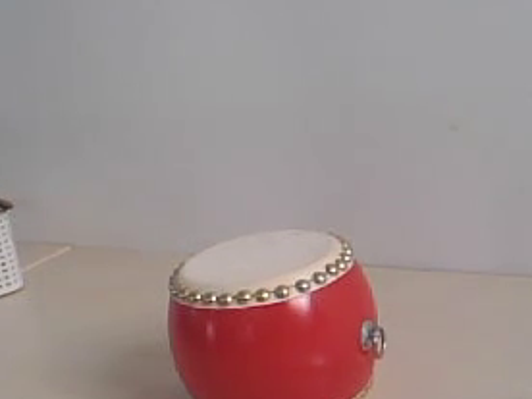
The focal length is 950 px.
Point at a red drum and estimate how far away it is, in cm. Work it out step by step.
Pixel: (274, 320)
Edge pixels: (176, 359), (375, 305)
Apparent size = sqrt((375 - 176)^2 + (359 - 305)^2) = 206 px
Physical size: about 13.3 cm
Depth = focal length * physical size / apparent size = 950 * 13.3 / 206 = 61.3 cm
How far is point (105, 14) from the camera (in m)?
0.953
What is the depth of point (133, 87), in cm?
97.1
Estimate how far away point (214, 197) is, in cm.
96.2
